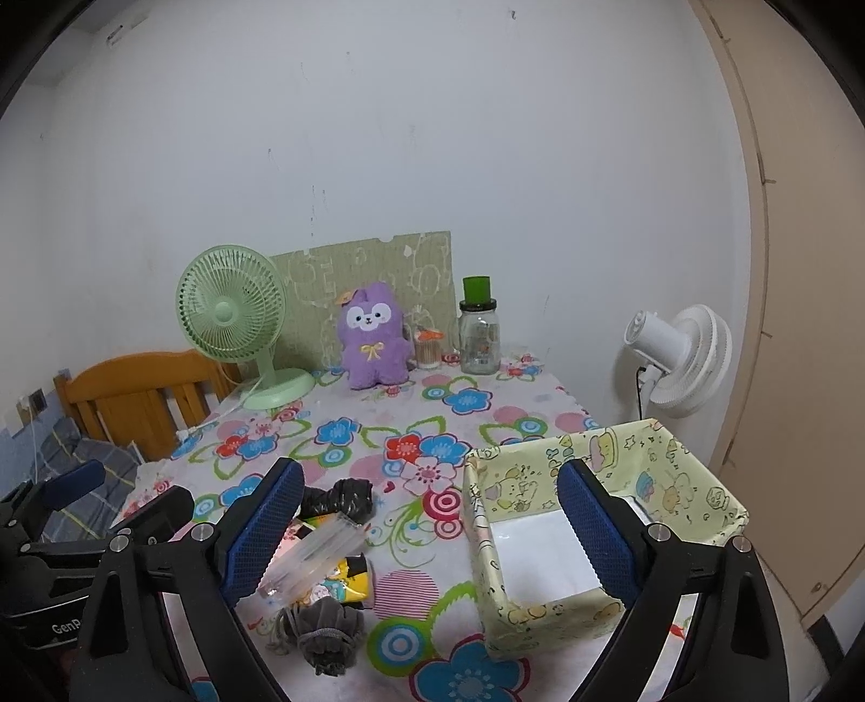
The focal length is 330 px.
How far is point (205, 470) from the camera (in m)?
0.414
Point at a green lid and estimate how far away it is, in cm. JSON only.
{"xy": [476, 286], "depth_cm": 59.5}
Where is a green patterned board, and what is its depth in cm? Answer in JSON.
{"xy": [410, 262], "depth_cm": 70.2}
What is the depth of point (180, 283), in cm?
45.1
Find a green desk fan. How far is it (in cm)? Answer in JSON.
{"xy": [232, 303], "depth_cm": 47.9}
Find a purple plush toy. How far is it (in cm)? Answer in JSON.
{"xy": [377, 354], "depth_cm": 62.7}
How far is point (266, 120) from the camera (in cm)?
53.4
